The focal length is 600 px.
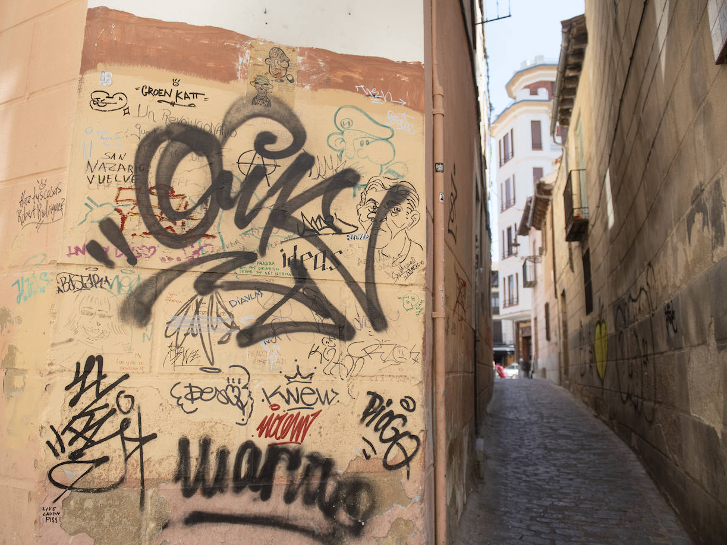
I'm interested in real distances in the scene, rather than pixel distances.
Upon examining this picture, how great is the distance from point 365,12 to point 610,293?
22.3ft

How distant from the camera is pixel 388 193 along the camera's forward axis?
4.09 meters

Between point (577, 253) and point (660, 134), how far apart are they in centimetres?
841

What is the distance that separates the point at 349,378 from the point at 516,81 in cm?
3723

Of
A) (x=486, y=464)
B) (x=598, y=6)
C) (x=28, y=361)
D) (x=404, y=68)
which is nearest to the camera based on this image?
(x=28, y=361)

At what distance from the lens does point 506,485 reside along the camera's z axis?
6734 mm

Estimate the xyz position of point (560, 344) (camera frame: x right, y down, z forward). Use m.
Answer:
(5.72, 2.09, 17.61)

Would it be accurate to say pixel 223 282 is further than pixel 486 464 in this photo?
No

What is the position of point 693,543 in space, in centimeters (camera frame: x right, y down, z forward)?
(264, 217, 488)

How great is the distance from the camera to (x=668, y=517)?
555 cm

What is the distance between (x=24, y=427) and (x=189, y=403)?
97 centimetres

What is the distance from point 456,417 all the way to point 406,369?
1.72 m

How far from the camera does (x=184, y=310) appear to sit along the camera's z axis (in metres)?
3.70

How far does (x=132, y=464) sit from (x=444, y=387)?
2.18 meters

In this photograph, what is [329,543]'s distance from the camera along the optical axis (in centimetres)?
365

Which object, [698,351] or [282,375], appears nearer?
[282,375]

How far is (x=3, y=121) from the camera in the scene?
422cm

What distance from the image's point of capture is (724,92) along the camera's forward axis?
3.74 metres

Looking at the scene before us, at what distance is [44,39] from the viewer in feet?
13.6

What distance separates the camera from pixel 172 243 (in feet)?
12.3

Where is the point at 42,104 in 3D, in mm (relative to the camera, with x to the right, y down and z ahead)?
(-2171, -1133, 4021)

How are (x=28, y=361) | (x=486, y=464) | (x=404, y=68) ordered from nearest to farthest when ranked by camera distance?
(x=28, y=361)
(x=404, y=68)
(x=486, y=464)

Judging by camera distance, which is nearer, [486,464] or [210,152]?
[210,152]
